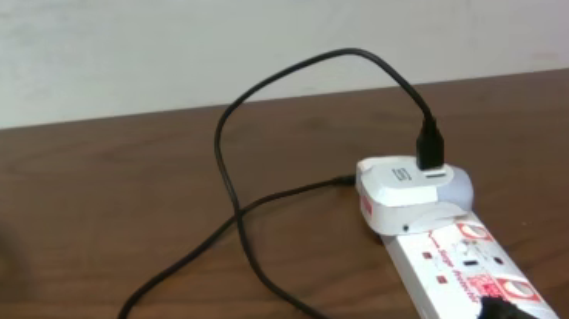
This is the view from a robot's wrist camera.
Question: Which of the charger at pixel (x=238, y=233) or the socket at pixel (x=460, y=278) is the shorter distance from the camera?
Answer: The socket

